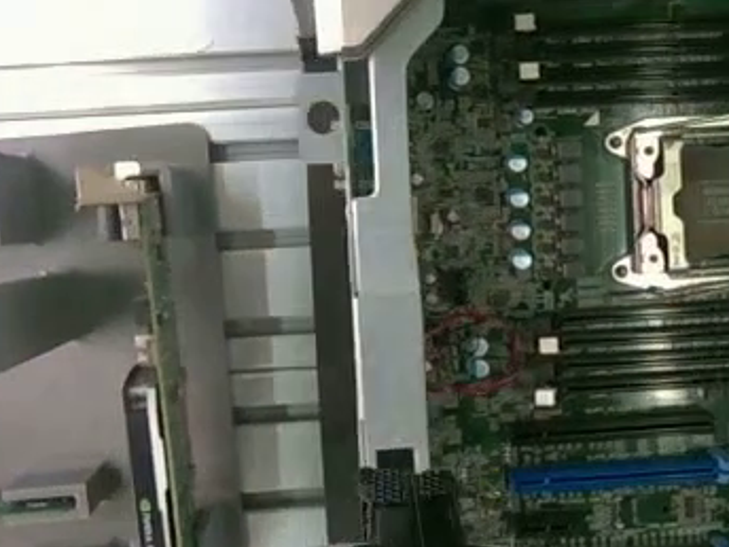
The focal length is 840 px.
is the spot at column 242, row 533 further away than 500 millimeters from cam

No

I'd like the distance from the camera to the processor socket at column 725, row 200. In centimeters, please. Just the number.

35.9

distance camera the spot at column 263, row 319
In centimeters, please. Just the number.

38.1

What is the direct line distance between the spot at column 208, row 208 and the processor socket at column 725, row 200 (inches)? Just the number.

9.0

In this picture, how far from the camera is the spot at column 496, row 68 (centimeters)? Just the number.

35.6

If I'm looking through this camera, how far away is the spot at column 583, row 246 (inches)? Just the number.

14.2

